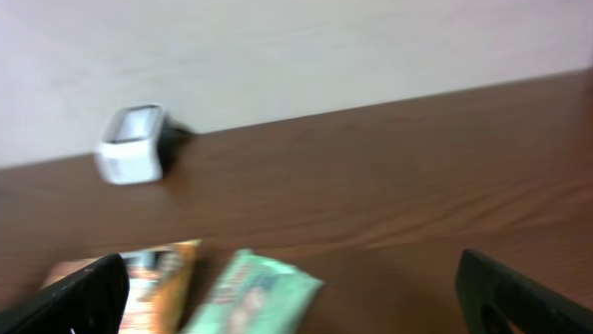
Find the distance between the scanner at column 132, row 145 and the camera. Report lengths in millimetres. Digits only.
466
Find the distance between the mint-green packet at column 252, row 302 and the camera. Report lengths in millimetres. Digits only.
245
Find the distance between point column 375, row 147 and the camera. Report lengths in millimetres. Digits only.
473
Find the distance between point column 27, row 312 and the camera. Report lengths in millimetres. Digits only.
66
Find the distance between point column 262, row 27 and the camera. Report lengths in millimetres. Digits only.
525
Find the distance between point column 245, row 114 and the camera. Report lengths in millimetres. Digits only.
601
